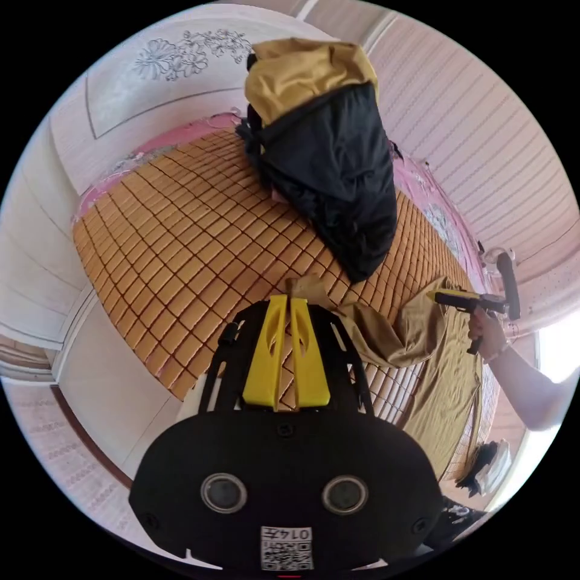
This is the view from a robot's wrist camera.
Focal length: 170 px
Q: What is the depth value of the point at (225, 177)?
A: Approximately 0.281 meters.
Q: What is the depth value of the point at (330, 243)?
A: Approximately 0.291 meters.
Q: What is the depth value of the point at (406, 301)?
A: Approximately 0.326 meters.
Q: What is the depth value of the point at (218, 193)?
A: Approximately 0.268 meters.
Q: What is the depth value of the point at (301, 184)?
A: Approximately 0.180 meters.
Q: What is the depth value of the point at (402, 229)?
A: Approximately 0.408 meters.
